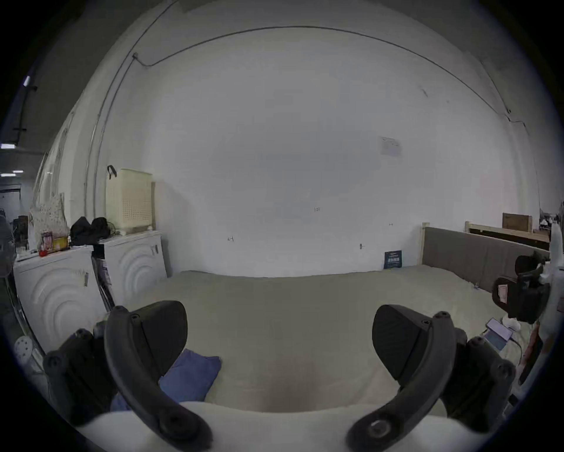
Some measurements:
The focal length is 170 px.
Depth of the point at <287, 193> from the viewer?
approximately 115.3 centimeters

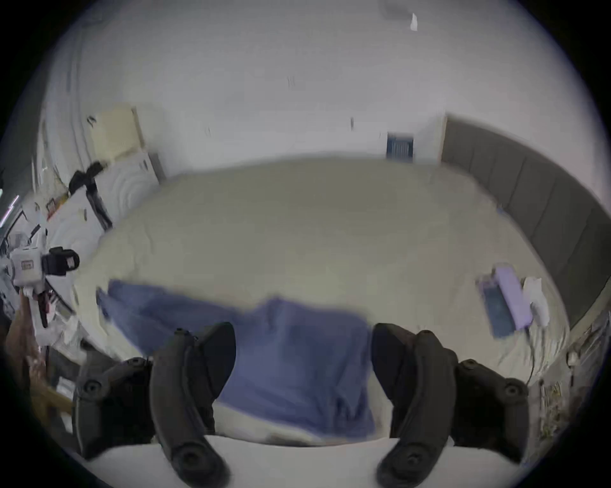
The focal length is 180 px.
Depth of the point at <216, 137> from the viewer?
approximately 102.4 centimeters

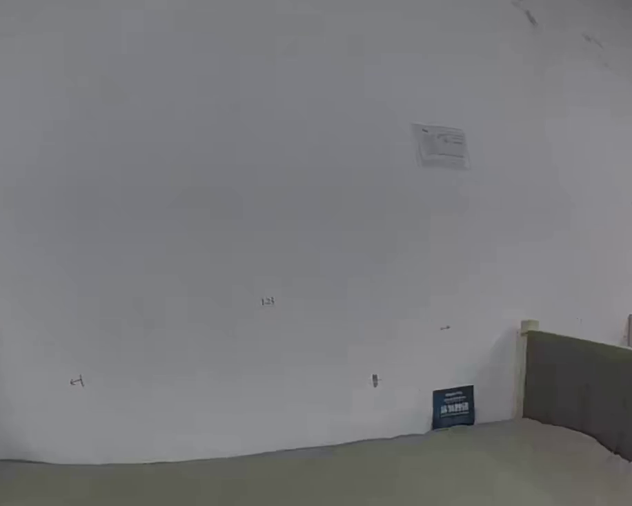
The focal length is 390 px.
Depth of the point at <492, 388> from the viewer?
approximately 132.9 centimeters

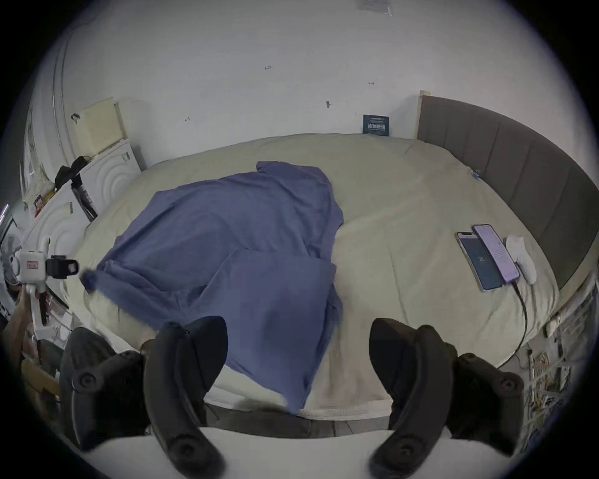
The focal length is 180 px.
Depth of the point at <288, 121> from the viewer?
approximately 94.6 centimeters

